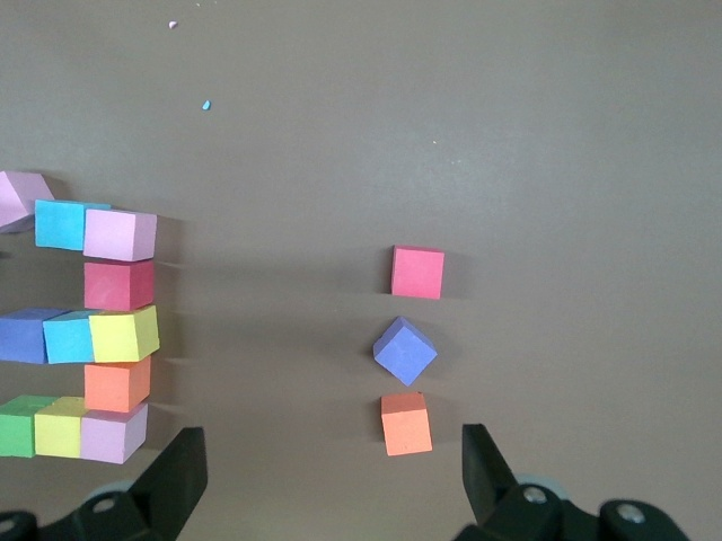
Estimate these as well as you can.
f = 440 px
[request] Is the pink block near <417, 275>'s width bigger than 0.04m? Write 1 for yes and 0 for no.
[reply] 1
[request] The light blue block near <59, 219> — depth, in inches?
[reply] Maybe 21.2in.
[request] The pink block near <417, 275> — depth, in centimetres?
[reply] I'd estimate 54.1cm.
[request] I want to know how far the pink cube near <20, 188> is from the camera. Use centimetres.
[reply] The depth is 54.5cm.
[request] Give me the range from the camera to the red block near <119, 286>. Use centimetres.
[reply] 54.6cm from the camera.
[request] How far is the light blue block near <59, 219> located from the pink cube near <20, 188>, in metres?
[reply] Around 0.066m.
